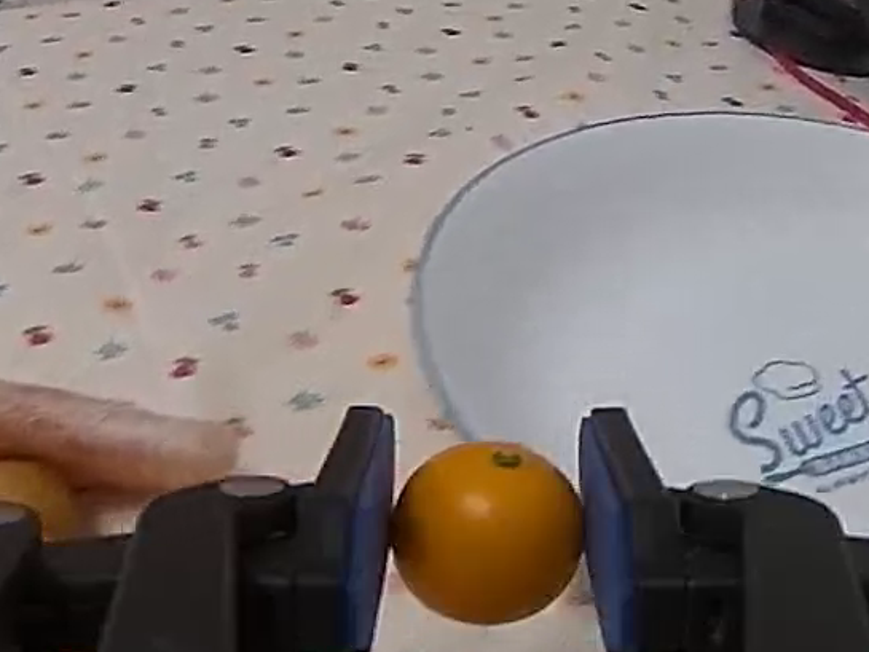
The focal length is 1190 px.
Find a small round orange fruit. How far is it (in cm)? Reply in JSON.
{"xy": [483, 525], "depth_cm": 13.1}
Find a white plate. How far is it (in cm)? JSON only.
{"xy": [793, 302], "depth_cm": 33.5}
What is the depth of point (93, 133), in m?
0.407
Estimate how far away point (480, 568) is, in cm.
13.1
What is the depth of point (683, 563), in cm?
10.4
